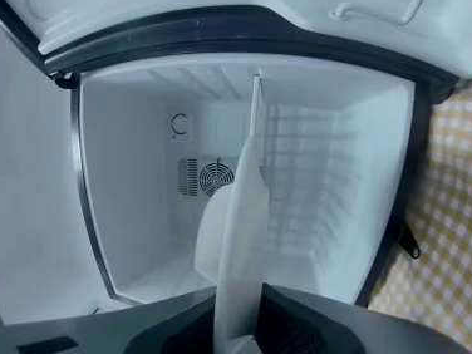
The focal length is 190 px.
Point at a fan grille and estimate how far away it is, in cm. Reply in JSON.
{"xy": [215, 173], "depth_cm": 41.4}
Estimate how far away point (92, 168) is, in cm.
23.5
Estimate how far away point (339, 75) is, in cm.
16.6
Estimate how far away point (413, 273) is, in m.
0.182
